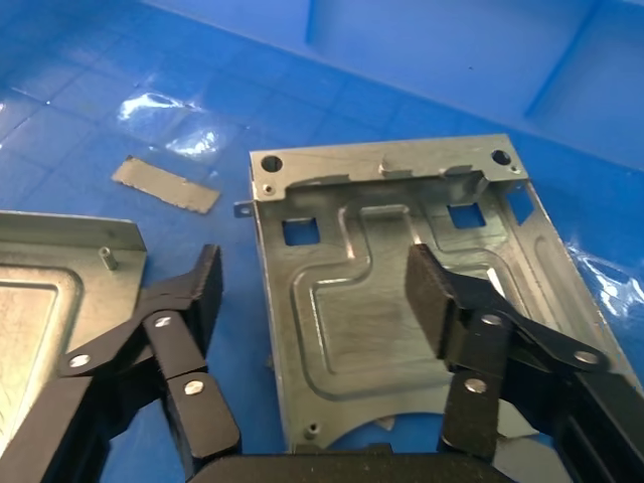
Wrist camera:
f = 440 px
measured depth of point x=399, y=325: 181 mm
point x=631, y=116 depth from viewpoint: 241 mm
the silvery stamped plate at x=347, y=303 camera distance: 183 mm
